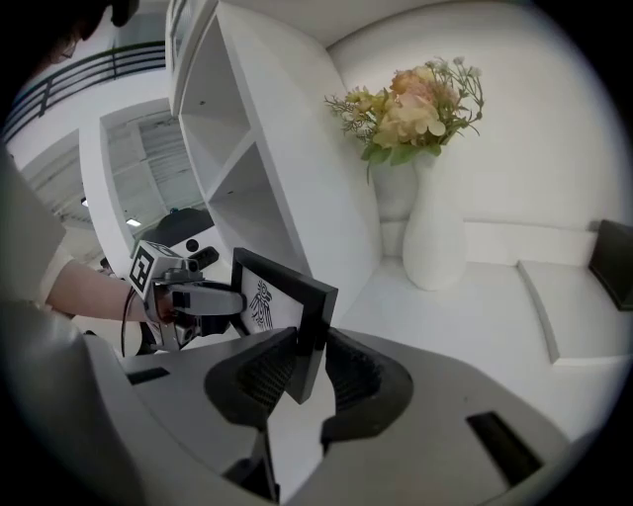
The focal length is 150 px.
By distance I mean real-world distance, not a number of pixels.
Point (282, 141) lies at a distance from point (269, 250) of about 32.3 cm.
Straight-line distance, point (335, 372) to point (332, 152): 22.9 cm.
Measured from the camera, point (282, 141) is 11.7 cm away.
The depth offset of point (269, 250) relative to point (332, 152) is 24.1 cm.
